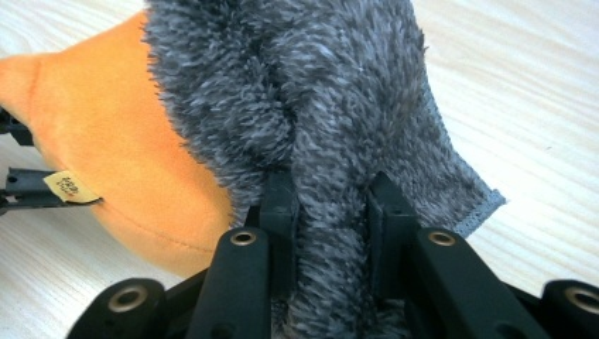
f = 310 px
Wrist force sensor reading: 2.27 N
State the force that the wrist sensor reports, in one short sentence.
The wrist sensor reports a force of 2.27 N.
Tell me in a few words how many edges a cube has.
Twelve edges.
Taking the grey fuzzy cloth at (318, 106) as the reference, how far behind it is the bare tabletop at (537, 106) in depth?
My estimate is 14.4 centimeters.
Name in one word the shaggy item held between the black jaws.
Cloth
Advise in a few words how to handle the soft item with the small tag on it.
Squeeze gently; avoid pulling the tag.
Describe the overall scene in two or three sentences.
A black gripper is closed around a fuzzy grey cloth above a pale wood-grain surface. Beside it lies a smooth orange plush item with a small yellow tag, and another pair of black gripper-like fingers reaches in from the left edge.
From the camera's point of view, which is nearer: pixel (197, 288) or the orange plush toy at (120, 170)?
Pixel (197, 288), I think.
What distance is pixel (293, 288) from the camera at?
7.6 centimeters.
